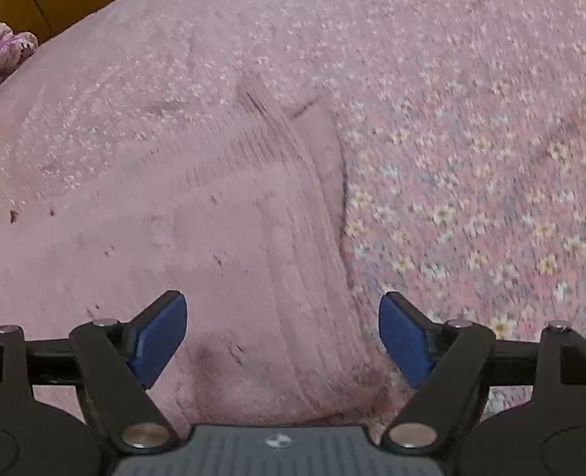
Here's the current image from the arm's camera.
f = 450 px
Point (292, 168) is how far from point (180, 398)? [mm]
137 mm
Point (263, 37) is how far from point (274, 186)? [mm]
270 mm
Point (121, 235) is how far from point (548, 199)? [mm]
241 mm
